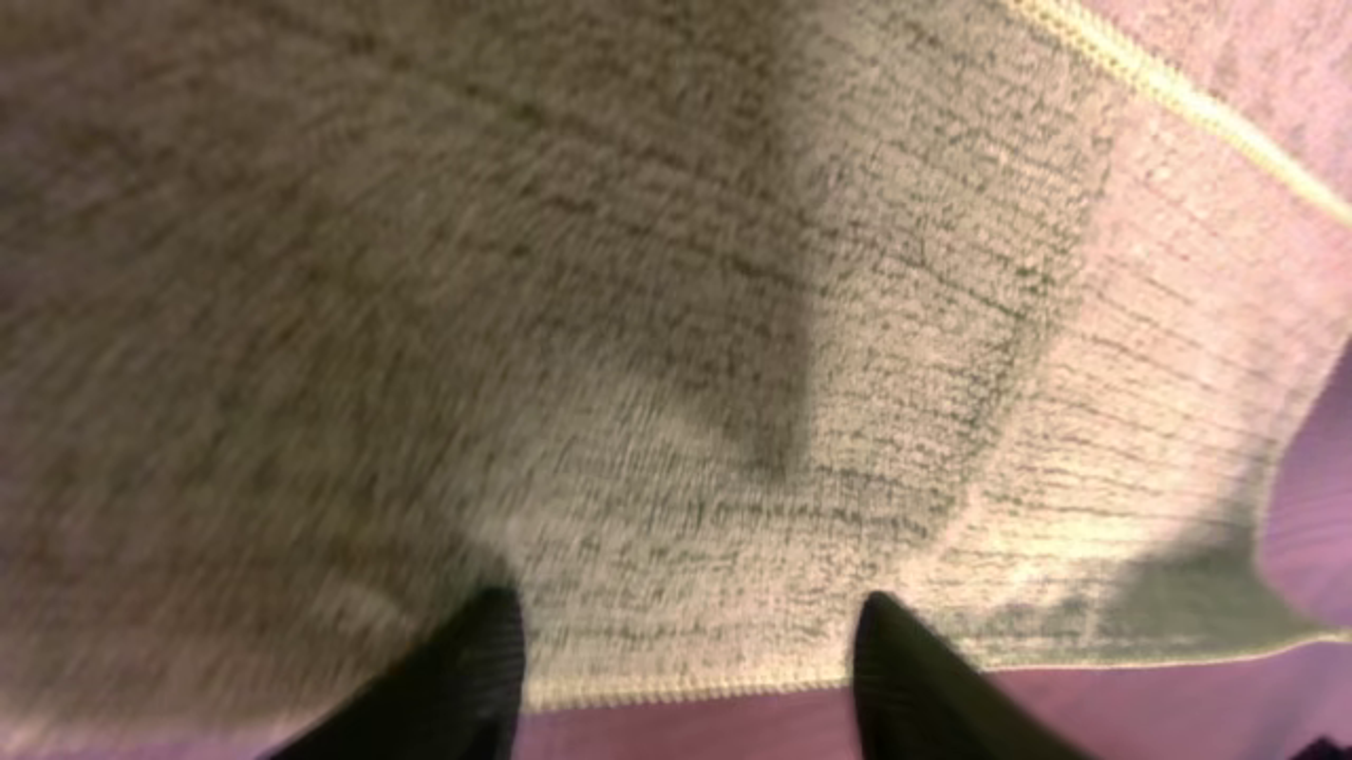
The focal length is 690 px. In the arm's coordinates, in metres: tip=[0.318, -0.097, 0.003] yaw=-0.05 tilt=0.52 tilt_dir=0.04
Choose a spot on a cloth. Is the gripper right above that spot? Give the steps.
Cloth: pixel (706, 315)
Going straight down, the gripper lands at: (626, 562)
Offset right in the image ~ 0.013 m
Offset up in the image ~ 0.040 m
Image right, in the arm's axes = (cos(yaw), sin(yaw)) = (cos(-0.05), sin(-0.05)) = (0.999, -0.050)
Image up, in the arm's axes = (-sin(yaw), cos(yaw)) = (0.050, 0.999)
Move = offset right * image right + offset up * image up = 0.013 * (0.999, -0.050) + 0.040 * (0.050, 0.999) = (0.015, 0.039) m
New position = tip + move = (0.318, -0.097) + (0.015, 0.039) = (0.333, -0.058) m
Distance to move = sqrt(0.015**2 + 0.039**2) = 0.042 m
Lined up (within 0.02 m)? 0.042 >= 0.02, so no
